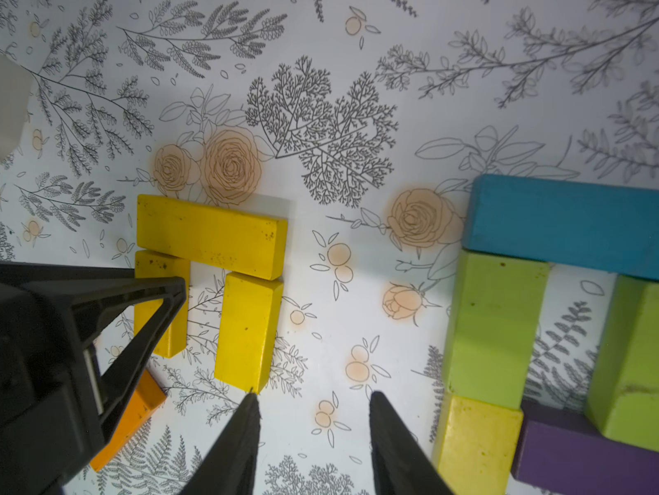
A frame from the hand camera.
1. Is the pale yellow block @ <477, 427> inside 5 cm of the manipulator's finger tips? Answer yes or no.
no
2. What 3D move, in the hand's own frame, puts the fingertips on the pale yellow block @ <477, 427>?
right 7.4 cm, down 3.3 cm, forward 1.6 cm
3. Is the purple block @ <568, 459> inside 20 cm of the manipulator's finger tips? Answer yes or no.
yes
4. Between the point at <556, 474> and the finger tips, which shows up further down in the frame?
the point at <556, 474>
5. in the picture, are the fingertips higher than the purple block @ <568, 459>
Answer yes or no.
yes
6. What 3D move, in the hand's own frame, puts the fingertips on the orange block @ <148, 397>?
left 11.0 cm, down 7.9 cm, forward 6.2 cm
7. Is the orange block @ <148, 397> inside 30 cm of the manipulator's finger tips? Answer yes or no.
yes
